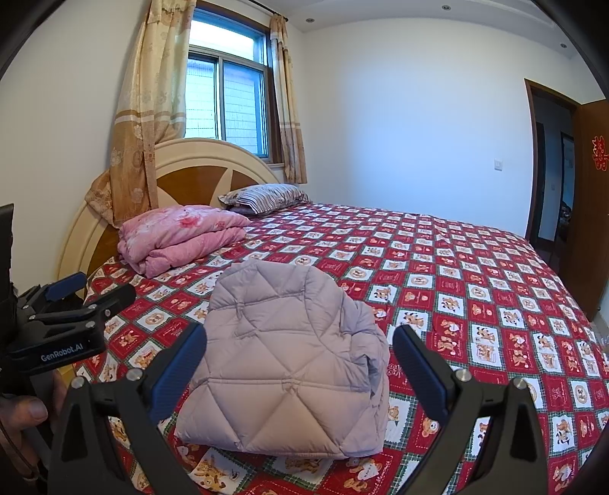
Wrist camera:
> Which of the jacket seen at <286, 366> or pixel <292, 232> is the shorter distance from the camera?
the jacket seen at <286, 366>
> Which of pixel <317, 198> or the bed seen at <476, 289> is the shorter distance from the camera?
the bed seen at <476, 289>
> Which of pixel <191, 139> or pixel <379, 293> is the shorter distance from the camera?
pixel <379, 293>
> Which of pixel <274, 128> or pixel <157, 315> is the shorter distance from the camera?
pixel <157, 315>
